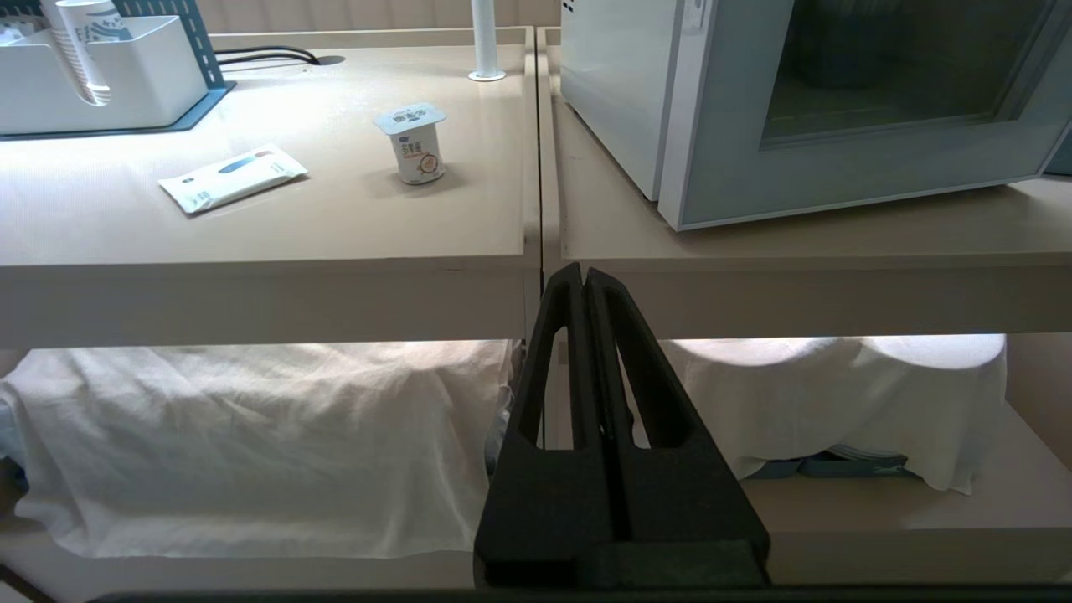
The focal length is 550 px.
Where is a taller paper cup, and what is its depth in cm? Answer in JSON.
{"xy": [407, 124], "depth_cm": 52.6}
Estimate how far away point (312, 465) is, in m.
0.781
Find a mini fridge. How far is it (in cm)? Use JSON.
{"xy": [772, 107], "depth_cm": 43.8}
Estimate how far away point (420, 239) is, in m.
0.478
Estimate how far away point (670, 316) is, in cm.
49.8
